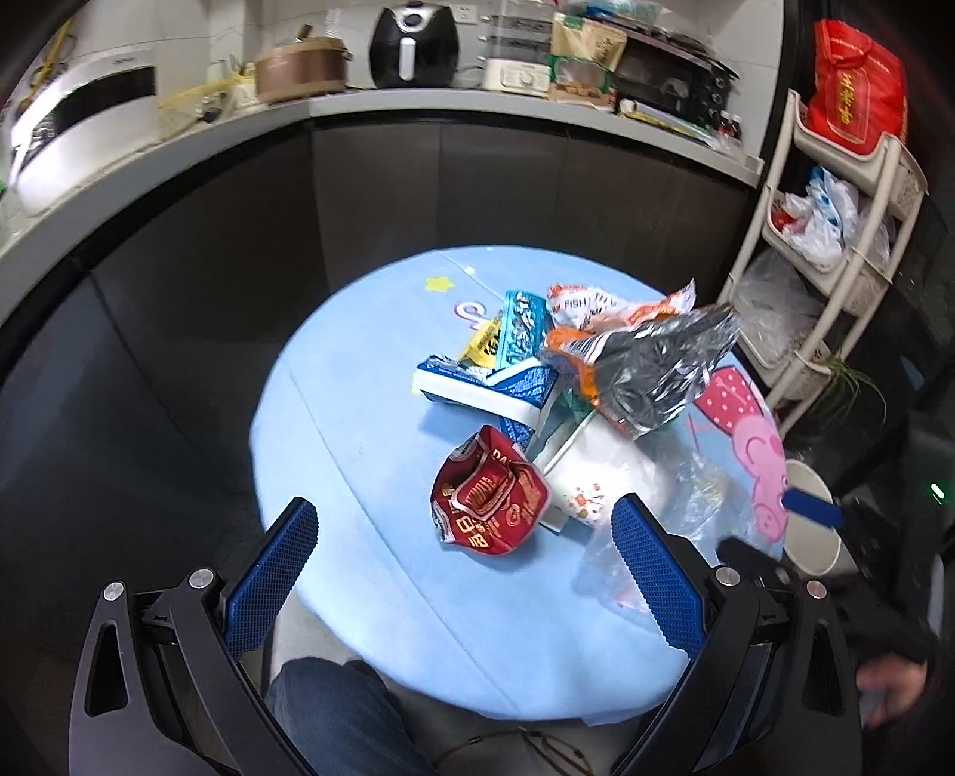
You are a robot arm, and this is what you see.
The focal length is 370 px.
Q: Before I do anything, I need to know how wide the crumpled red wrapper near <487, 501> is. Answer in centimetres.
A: Approximately 7.6 centimetres
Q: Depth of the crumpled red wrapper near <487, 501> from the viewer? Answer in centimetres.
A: Approximately 23.6 centimetres
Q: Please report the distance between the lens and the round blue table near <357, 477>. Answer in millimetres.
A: Approximately 262 millimetres
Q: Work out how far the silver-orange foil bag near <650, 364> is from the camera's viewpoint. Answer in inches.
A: Approximately 7.1 inches
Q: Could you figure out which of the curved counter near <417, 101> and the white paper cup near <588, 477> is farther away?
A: The curved counter
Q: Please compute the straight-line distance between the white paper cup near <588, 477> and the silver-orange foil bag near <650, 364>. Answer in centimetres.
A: Approximately 8.5 centimetres
